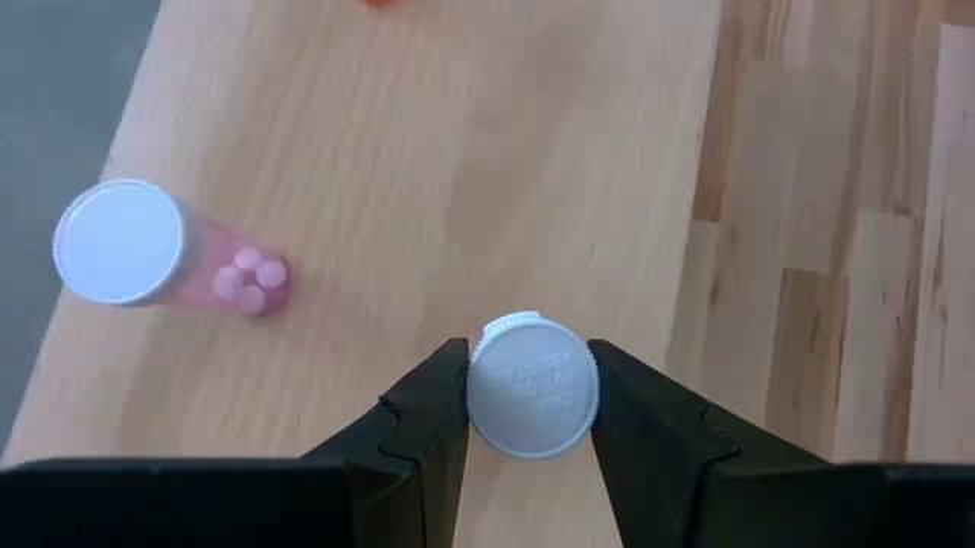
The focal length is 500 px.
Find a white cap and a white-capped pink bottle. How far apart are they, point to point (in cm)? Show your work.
White cap: at (533, 375), depth ≈ 8.7 cm
White-capped pink bottle: at (143, 253), depth ≈ 9.8 cm
Difference across the image ≈ 8.0 cm
Depth difference = 9.8 - 8.7 = 1.1 cm
Total distance = √(difference across the image² + depth difference²) = √(8.0² + 1.1²) = 8.1 cm
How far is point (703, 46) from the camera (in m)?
0.171
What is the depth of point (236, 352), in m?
0.155
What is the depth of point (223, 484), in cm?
3.4
